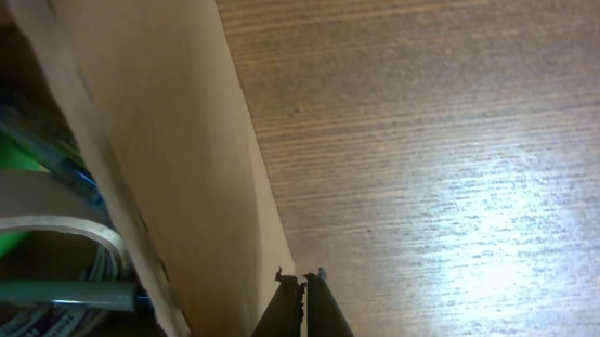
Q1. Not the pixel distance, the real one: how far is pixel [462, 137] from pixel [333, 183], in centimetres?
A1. About 6.0 cm

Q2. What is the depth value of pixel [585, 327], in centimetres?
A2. About 18.7 cm

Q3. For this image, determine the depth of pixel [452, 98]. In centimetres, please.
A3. About 14.6 cm

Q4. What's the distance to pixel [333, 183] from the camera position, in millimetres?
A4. About 160 mm

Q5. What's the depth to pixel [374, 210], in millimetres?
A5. About 164 mm

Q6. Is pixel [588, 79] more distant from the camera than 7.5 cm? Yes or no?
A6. Yes

